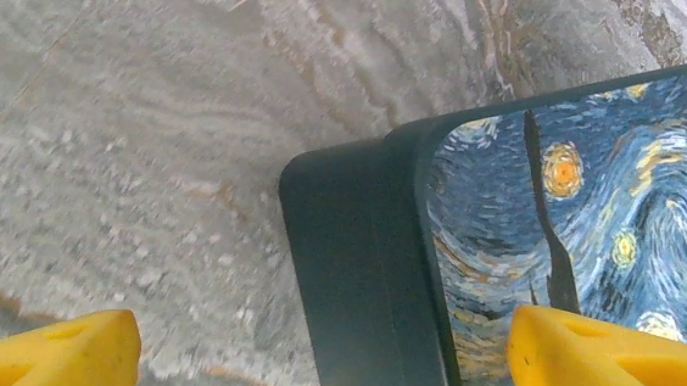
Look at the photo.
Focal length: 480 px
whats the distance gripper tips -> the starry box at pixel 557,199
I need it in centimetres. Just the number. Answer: 5.8
